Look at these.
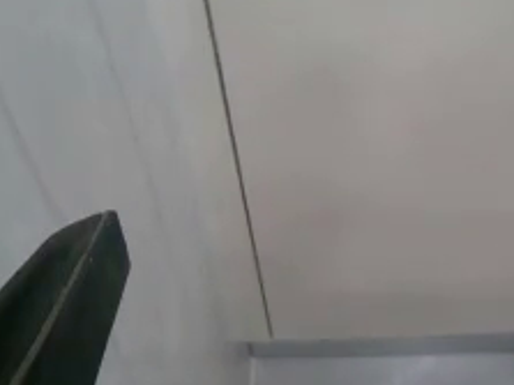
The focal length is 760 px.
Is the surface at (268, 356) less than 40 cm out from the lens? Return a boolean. False
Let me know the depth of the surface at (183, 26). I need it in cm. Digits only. 45.0
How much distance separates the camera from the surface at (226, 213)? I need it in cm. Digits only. 56.3
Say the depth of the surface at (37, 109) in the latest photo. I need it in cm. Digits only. 26.5
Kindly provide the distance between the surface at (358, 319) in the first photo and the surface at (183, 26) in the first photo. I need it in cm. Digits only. 33.0
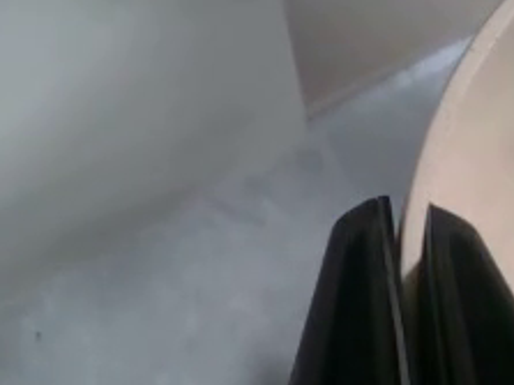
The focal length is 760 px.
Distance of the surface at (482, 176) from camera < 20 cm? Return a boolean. True
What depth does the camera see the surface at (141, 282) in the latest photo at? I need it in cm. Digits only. 67.7
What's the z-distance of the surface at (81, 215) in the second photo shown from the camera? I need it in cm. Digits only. 46.6
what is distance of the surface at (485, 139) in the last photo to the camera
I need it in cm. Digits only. 13.8
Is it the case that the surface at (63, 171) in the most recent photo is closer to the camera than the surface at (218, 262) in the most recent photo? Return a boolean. True
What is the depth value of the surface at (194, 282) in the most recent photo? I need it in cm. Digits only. 67.3
